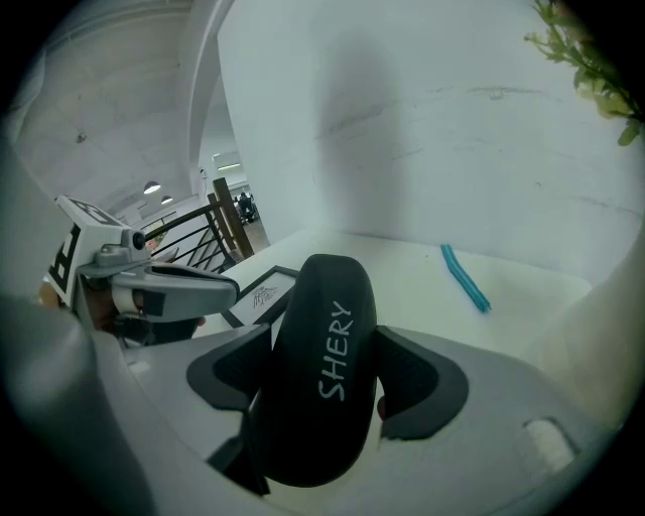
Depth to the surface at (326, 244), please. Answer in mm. ~400 millimetres
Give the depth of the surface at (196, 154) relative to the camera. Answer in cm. ~217.0 centimetres
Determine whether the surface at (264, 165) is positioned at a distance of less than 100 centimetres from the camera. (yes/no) Yes
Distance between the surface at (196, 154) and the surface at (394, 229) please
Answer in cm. ~380.8 centimetres
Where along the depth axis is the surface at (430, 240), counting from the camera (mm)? ~272 millimetres
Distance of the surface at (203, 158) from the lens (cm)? ~286.7 centimetres
